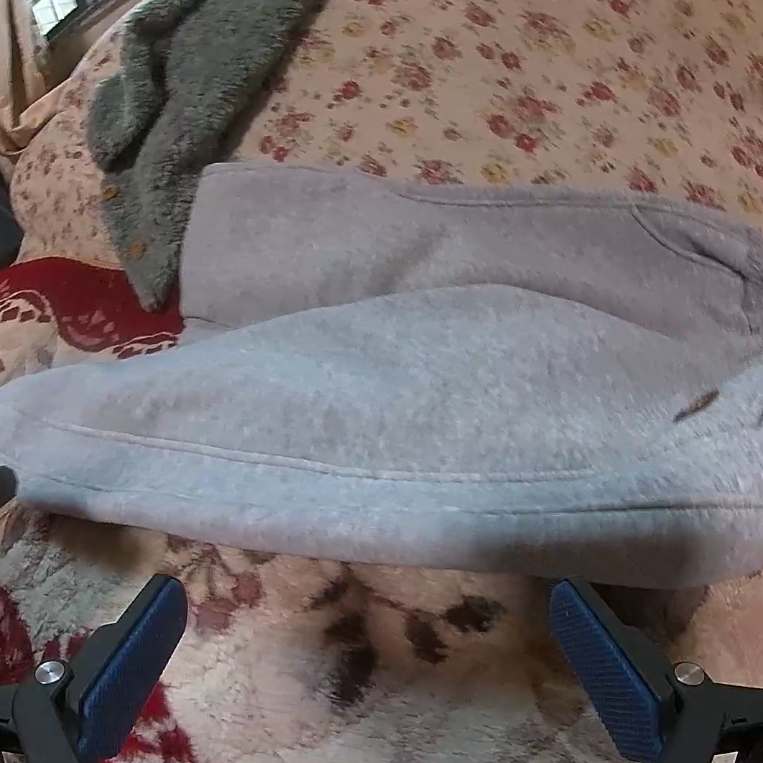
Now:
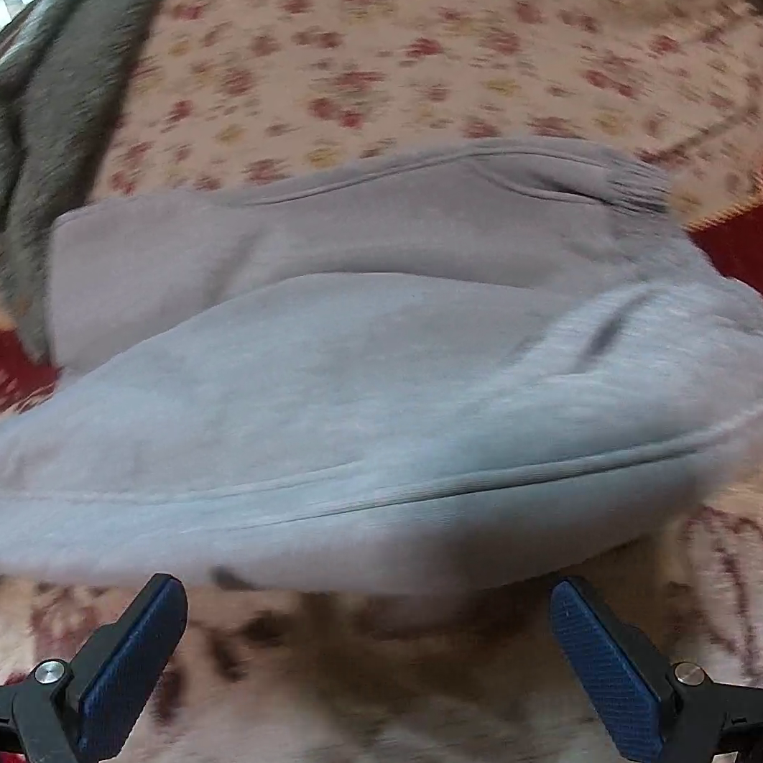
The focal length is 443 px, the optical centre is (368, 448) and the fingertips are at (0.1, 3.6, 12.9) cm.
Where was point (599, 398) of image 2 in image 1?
out of view
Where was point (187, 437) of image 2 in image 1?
[388, 416]
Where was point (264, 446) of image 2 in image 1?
[486, 440]
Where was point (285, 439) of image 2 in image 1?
[509, 437]
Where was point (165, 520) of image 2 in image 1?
[362, 495]
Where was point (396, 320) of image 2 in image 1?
[590, 348]
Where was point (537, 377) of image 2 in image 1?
[727, 426]
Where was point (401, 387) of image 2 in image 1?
[601, 410]
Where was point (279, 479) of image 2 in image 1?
[508, 473]
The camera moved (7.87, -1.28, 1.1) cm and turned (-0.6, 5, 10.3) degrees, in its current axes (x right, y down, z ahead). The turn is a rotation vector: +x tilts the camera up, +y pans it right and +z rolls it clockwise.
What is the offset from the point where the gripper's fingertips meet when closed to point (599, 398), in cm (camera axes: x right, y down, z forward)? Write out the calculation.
Match in image 1: out of view, so can't triangulate
Estimated depth ≈ 12.2 cm
Right of the camera ≈ 7.1 cm
Down from the camera ≈ -1.5 cm
From the fingertips = (right, down, depth) - fingertips = (7.1, -1.5, 12.2) - (0.1, 3.6, 12.9) = (7.0, -5.1, -0.7) cm
Is that point where the fingertips would close? no
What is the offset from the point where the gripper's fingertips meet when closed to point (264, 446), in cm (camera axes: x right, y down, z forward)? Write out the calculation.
Match in image 1: (486, 440)
Lens distortion: small
Without the rotation = (486, 440) rotated by (0.6, -5, -10.3) degrees = (442, 418)
Disparity in x = 442 - 264 = 178 px
Pixels from centre = 442 - 368 = 74 px
Depth = (focal length · move right - pixels from centre · move ahead) / disparity = (443 · 7.87 - 74 · 1.1) / 178 = (3486.41 - 81.4) / 178 = 3405.01 / 178 = 19.1 cm
Right of the camera = (x - centre x) · depth / focal length = (264 - 368) · 19.1 / 443 = -4.5 cm
Down from the camera = (y - centre y) · depth / focal length = (446 - 448) · 19.1 / 443 = -0.1 cm
From the fingertips = (right, down, depth) - fingertips = (-4.5, -0.1, 19.1) - (0.1, 3.6, 12.9) = (-4.6, -3.7, 6.2) cm
Is that point where the fingertips would close? no
